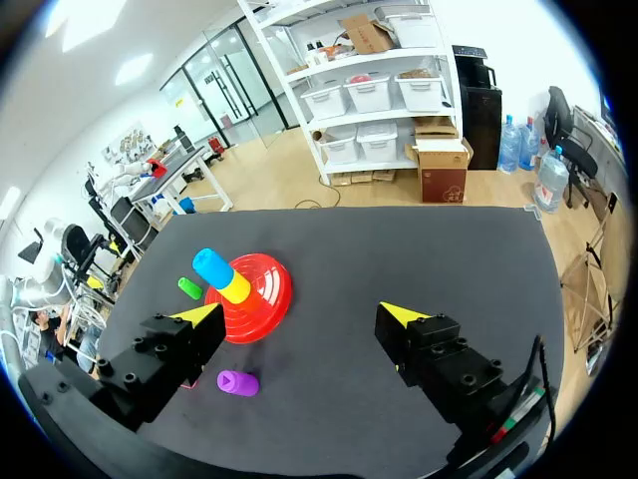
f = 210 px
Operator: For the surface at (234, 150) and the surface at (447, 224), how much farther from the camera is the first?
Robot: Something like 346 cm.
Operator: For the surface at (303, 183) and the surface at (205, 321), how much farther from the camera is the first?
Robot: Something like 187 cm.
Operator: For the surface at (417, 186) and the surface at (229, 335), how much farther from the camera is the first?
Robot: Something like 109 cm.
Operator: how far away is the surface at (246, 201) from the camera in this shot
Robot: 214 cm or so.
